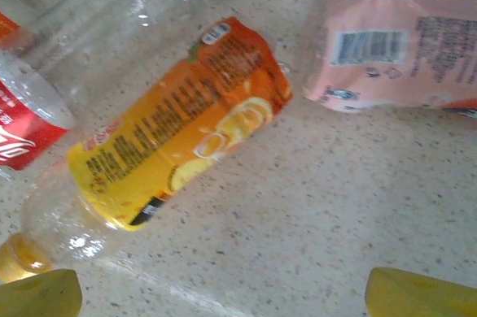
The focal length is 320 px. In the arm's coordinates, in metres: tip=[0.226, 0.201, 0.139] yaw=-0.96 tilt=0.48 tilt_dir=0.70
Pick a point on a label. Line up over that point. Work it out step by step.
Label: pixel (226, 90)
Spot straight below the gripper: (230, 219)
Offset right in the image ≈ 0.001 m
Offset up in the image ≈ 0.074 m
Image right, in the arm's axes = (cos(yaw), sin(yaw)) = (cos(-0.96), sin(-0.96)) = (0.574, -0.819)
Image up, in the arm's axes = (-sin(yaw), cos(yaw)) = (0.819, 0.574)
Move = offset right · image right + offset up · image up = 0.001 · (0.574, -0.819) + 0.074 · (0.819, 0.574) = (0.061, 0.042) m
Target = tip + move = (0.226, 0.201) + (0.061, 0.042) = (0.287, 0.243) m
Length of the move = √(0.061² + 0.042²) = 0.074 m
Already lined up (within 0.02 m)? 0.074 ≥ 0.02, so no
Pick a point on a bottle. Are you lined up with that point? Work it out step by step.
Bottle: pixel (18, 92)
Spot straight below the gripper: (230, 219)
Offset right in the image ≈ -0.110 m
Offset up in the image ≈ 0.077 m
Image right, in the arm's axes = (cos(yaw), sin(yaw)) = (cos(-0.96), sin(-0.96)) = (0.574, -0.819)
Image up, in the arm's axes = (-sin(yaw), cos(yaw)) = (0.819, 0.574)
Move = offset right · image right + offset up · image up = -0.110 · (0.574, -0.819) + 0.077 · (0.819, 0.574) = (0.000, 0.134) m
Target = tip + move = (0.226, 0.201) + (0.000, 0.134) = (0.226, 0.335) m
Length of the move = √(0.000² + 0.134²) = 0.134 m
Lined up (within 0.02 m)? 0.134 ≥ 0.02, so no
